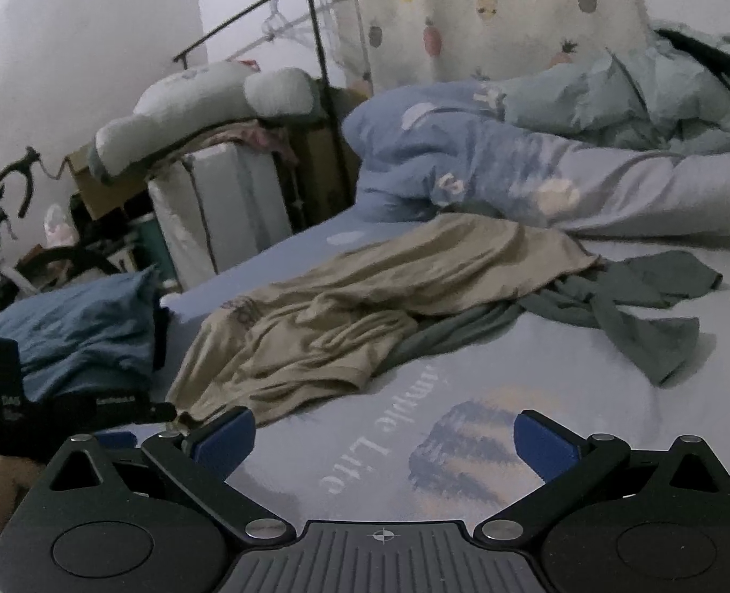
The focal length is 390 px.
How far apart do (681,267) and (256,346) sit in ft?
1.970

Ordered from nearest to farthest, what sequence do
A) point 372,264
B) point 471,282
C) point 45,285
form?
point 471,282, point 372,264, point 45,285

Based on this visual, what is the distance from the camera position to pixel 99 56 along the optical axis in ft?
4.551

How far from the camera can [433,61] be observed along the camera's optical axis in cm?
122.7

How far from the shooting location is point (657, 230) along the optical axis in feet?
1.812

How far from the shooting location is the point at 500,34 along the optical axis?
3.459 ft

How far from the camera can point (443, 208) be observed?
2.556 ft

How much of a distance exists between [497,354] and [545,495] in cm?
35.8

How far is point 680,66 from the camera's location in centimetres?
48.0

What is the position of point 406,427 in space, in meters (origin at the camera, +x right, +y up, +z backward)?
(0.035, -0.112, -0.338)

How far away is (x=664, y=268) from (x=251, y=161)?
1103mm

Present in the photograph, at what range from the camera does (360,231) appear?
92.5 cm

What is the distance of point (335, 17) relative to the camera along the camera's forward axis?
4.350 ft

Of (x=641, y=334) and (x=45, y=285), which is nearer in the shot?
(x=641, y=334)

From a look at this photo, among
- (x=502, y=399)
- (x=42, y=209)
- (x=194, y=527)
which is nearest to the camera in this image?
(x=194, y=527)

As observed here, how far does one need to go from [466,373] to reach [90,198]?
143.5 centimetres

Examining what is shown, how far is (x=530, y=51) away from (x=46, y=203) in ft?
6.442

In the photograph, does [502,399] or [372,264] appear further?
[372,264]

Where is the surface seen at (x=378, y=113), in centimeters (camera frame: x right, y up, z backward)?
(3.1, 46.0, -95.7)

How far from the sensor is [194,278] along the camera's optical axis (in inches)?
49.64

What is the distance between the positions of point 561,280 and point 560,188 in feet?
0.772

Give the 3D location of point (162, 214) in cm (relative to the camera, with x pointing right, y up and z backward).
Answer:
(-67.0, 27.9, -122.1)

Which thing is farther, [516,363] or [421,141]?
[421,141]
